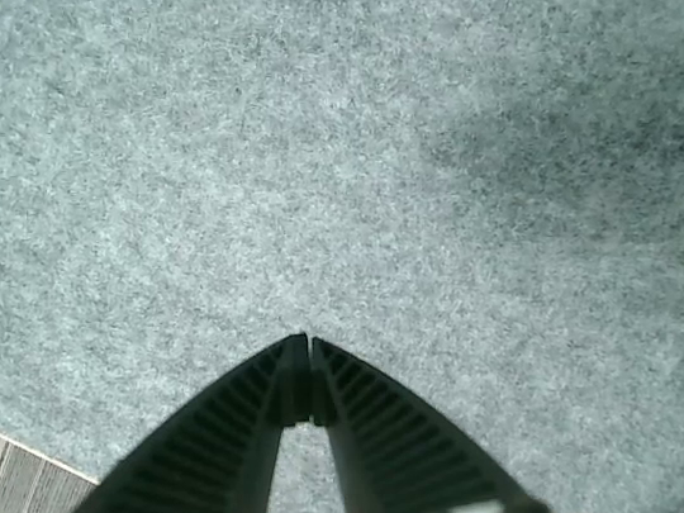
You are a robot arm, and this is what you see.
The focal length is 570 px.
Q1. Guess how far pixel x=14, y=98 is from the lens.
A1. 23.0cm

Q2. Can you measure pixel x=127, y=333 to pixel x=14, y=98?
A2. 10.6cm

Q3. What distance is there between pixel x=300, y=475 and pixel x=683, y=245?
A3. 18.2cm

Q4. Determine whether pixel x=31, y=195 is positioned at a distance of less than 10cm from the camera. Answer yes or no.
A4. no

